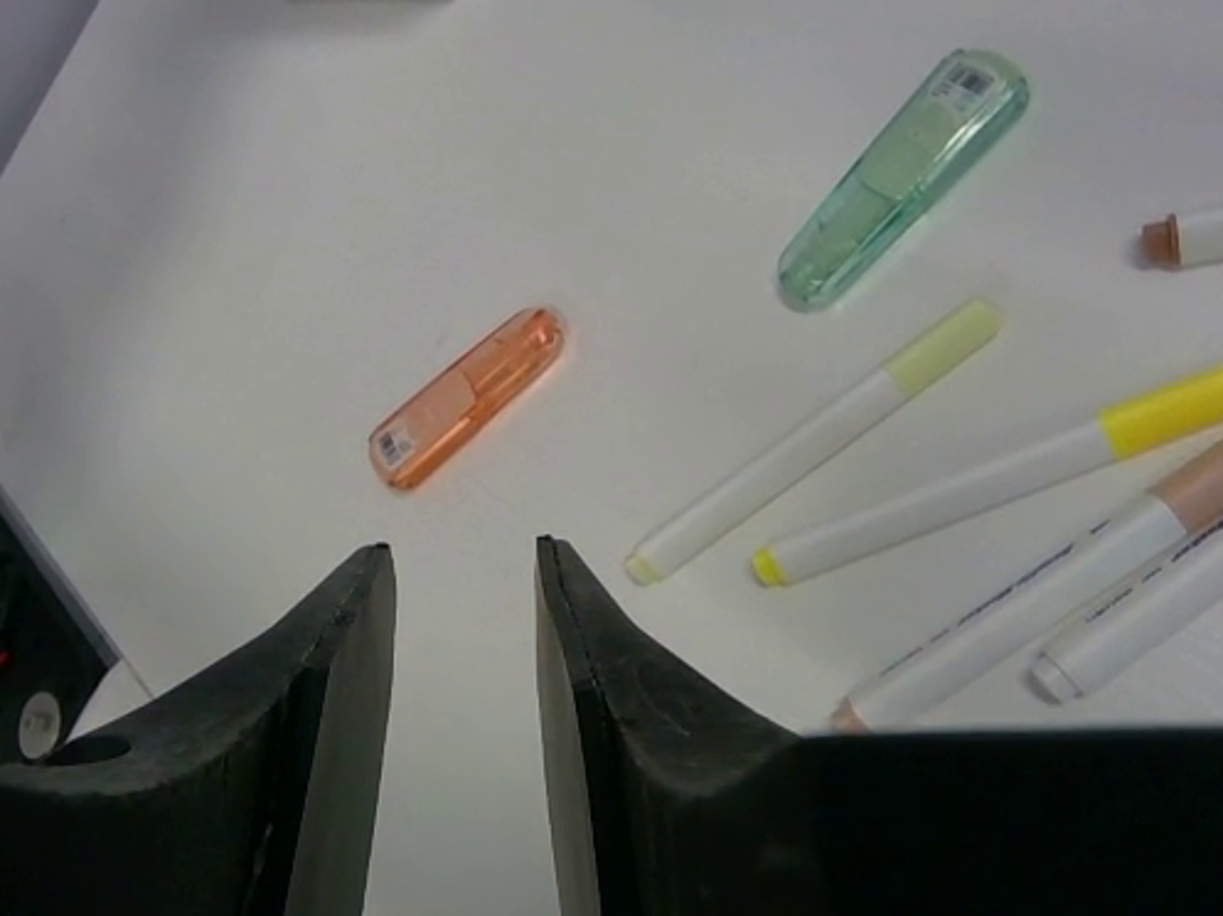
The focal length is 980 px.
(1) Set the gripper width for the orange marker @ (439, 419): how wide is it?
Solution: 2.3 centimeters
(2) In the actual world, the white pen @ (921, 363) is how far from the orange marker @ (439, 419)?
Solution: 15.9 centimeters
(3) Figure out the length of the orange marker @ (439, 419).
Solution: 8.4 centimeters
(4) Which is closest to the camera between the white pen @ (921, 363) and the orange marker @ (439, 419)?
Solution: the white pen
